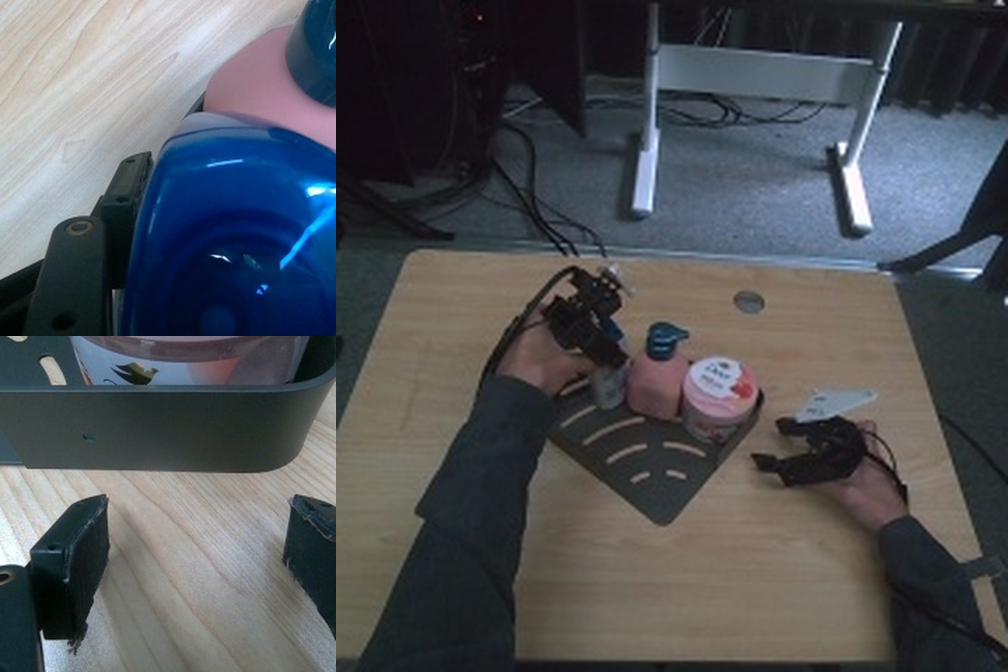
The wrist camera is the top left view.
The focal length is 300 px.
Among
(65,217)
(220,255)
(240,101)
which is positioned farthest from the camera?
(65,217)

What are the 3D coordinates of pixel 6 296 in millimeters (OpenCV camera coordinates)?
(-37, 30, 71)

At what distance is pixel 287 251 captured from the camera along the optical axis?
0.197ft

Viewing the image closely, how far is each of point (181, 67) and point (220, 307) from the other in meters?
0.189

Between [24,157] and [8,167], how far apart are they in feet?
0.041

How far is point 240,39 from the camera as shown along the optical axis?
0.223 meters

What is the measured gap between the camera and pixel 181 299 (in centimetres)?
6.3

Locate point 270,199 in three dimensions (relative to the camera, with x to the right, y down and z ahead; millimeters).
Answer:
(21, 6, 62)

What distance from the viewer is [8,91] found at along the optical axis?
0.741ft

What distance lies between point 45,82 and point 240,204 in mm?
206

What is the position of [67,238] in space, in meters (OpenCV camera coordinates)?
(-0.025, 0.017, 0.075)

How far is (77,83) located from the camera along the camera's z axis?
224mm

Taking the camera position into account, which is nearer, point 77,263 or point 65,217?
point 77,263

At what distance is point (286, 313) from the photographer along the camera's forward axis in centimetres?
6.0

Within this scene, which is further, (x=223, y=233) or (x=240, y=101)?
(x=240, y=101)

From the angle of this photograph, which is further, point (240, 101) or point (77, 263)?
point (240, 101)

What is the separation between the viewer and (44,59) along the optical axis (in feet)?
0.750

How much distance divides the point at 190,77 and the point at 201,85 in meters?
0.010

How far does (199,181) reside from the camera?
64mm

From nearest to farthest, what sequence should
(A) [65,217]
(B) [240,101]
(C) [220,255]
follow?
(C) [220,255] < (B) [240,101] < (A) [65,217]

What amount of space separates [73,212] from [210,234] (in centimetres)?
16.4

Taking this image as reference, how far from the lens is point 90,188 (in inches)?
8.30

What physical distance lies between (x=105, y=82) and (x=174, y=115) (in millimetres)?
56
